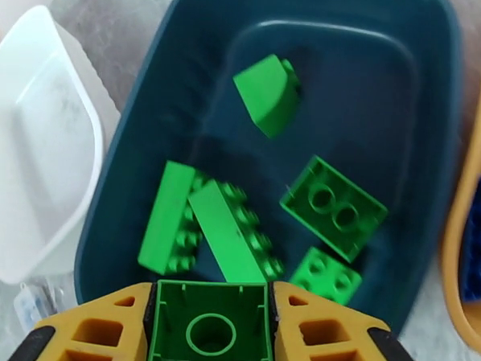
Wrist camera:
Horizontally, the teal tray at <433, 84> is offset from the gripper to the right.
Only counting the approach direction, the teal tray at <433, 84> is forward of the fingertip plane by 85 millimeters.
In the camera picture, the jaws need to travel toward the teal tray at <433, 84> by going up.
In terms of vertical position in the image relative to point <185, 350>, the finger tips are further up.
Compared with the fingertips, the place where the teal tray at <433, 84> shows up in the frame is higher.
